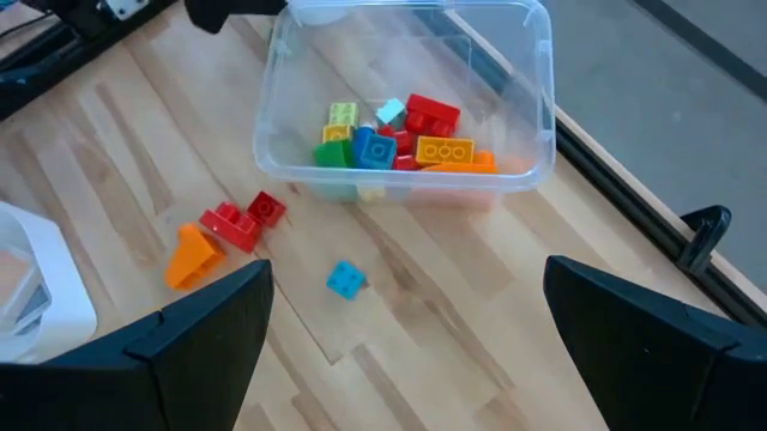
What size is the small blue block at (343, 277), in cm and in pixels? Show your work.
Physical size ≈ 3.6 cm
Edge pixels: (332, 270), (359, 289)
Size in the image = √((359 − 332)² + (289 − 270)²) = 33 px
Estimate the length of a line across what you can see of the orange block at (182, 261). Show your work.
Physical size ≈ 6.6 cm
Edge pixels: (166, 278), (208, 236)
Size in the image = √((208 − 166)² + (278 − 236)²) = 59 px
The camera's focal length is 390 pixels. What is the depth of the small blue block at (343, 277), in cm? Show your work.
Distance = focal length × physical size / size in the image = 390 × 3.6 / 33 = 42.5 cm
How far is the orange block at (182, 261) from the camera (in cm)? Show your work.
Distance = focal length × physical size / size in the image = 390 × 6.6 / 59 = 43.6 cm
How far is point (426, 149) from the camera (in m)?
0.439
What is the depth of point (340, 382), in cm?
42.2
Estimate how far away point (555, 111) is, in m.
0.474
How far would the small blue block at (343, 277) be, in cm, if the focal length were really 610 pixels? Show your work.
Distance = focal length × physical size / size in the image = 610 × 3.6 / 33 = 66.5 cm
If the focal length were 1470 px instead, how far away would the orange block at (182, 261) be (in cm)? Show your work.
Distance = focal length × physical size / size in the image = 1470 × 6.6 / 59 = 164.4 cm
